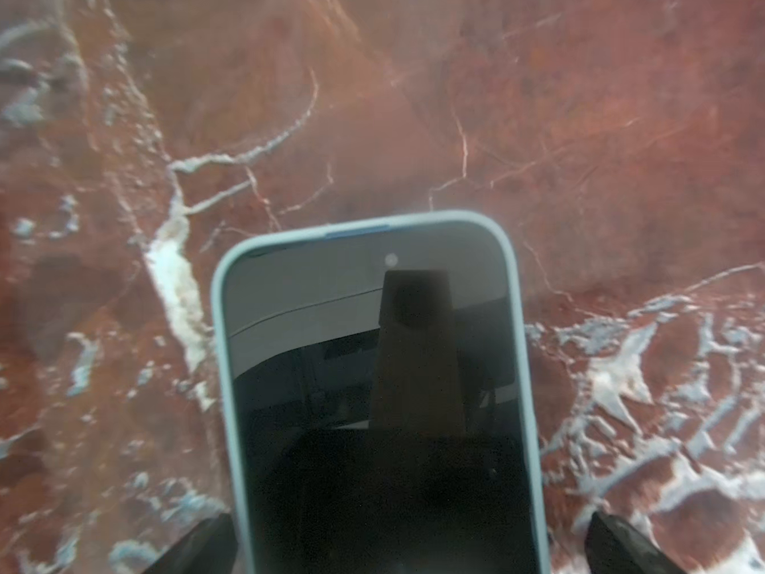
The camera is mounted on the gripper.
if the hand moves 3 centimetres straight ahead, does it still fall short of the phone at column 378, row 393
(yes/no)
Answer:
No.
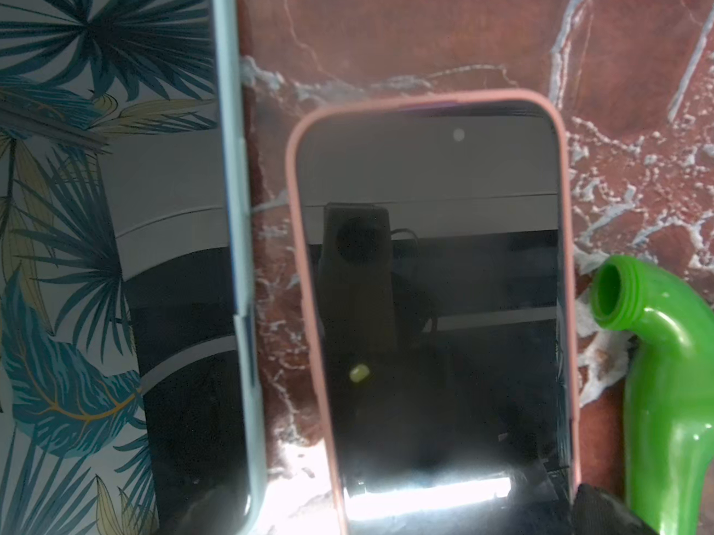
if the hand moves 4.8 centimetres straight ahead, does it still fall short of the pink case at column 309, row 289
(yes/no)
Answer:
No.
